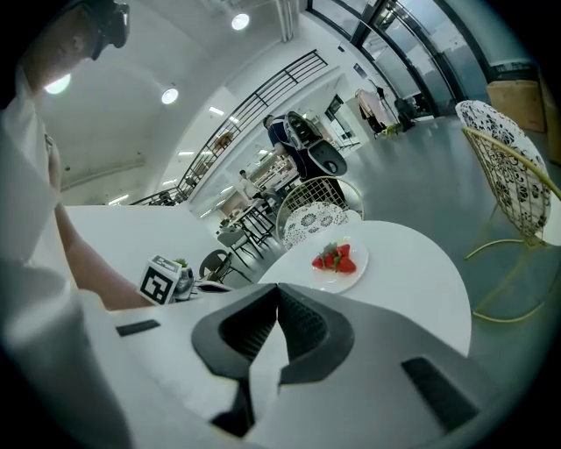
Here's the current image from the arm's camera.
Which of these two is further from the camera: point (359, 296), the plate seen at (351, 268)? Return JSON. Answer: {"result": "plate seen at (351, 268)"}
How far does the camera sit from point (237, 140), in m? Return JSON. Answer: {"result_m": 4.02}
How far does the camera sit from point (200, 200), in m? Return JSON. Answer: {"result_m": 5.23}
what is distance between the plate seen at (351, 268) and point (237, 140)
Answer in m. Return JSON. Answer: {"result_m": 5.02}
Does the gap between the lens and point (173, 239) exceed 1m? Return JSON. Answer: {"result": true}
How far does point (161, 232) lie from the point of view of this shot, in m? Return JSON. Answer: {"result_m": 2.51}
